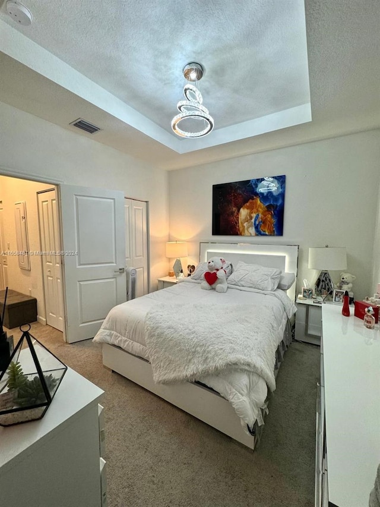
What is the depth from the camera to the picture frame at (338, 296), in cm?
260.2
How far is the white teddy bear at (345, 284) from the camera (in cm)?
267.4
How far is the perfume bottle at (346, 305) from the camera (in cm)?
173.5
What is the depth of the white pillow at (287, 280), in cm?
288.3
